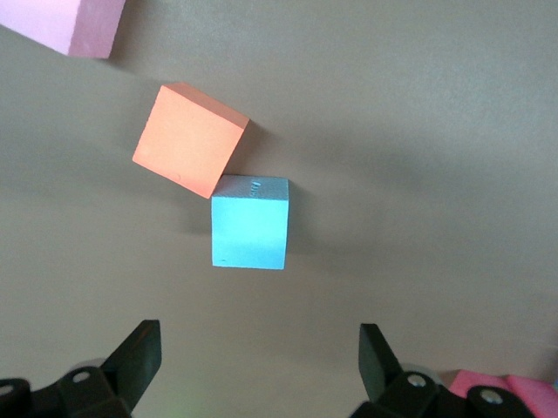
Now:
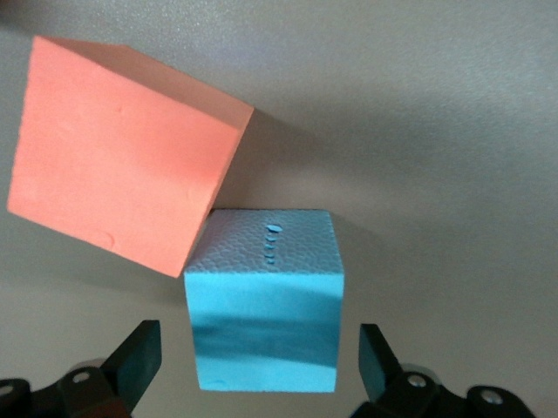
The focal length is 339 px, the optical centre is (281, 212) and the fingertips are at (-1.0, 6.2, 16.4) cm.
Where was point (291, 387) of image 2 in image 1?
[261, 265]
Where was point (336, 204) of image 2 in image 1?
[291, 175]
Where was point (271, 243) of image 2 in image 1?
[254, 189]
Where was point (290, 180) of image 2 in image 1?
[267, 160]
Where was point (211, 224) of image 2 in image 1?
[224, 180]
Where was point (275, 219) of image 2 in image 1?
[257, 180]
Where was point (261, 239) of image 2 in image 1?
[249, 187]
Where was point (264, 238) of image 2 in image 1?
[251, 187]
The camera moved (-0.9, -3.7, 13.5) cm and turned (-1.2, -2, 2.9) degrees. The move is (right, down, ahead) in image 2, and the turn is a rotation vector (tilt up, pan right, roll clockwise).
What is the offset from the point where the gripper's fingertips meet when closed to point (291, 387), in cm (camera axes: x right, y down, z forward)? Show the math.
In image 1: (261, 265)
Lens distortion: small
Without the rotation = (261, 265) rotated by (1.2, 2, -2.9) degrees = (275, 258)
Parallax in y = 258 - 387 = -129 px
Pixels from centre = 258 - 212 = 46 px
Depth = (focal length * move down - pixels from centre * move ahead) / parallax = (339 * (-3.7) - 46 * 13.5) / (-129) = (-1254.3 - 621) / (-129) = -1875.3 / (-129) = 14.5 cm
Right of the camera = (x - centre x) * depth / focal length = (291 - 281) * 14.5 / 339 = 0.4 cm
Down from the camera = (y - centre y) * depth / focal length = (387 - 212) * 14.5 / 339 = 7.5 cm
Offset = (right, down, depth) - fingertips = (0.4, 7.5, 14.5) - (-1.0, 6.2, 16.4) = (1.4, 1.3, -1.9) cm
Between the fingers? maybe
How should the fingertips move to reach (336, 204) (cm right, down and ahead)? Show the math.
In image 1: (291, 175)
Lens distortion: small
Without the rotation = (291, 175) rotated by (1.2, 2, -2.9) degrees = (301, 167)
Parallax in y = 167 - 204 = -37 px
Pixels from centre = 167 - 212 = -45 px
Depth = (focal length * move down - pixels from centre * move ahead) / parallax = (339 * (-3.7) - (-45) * 13.5) / (-37) = (-1254.3 - (-607.5)) / (-37) = -646.8 / (-37) = 17.5 cm
Right of the camera = (x - centre x) * depth / focal length = (336 - 281) * 17.5 / 339 = 2.8 cm
Down from the camera = (y - centre y) * depth / focal length = (204 - 212) * 17.5 / 339 = -0.4 cm
Offset = (right, down, depth) - fingertips = (2.8, -0.4, 17.5) - (-1.0, 6.2, 16.4) = (3.8, -6.6, 1.1) cm
Between the fingers? no
